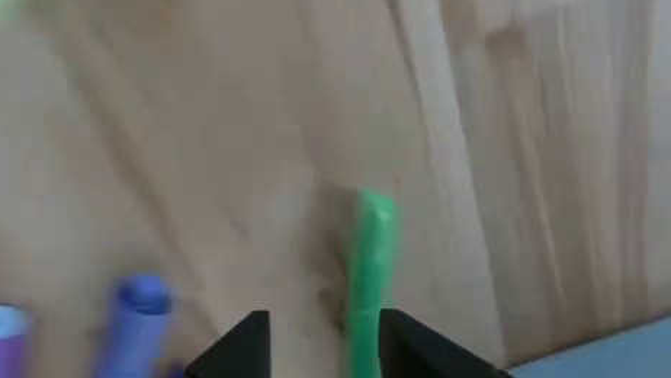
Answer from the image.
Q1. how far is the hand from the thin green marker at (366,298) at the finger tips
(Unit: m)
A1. 0.045m

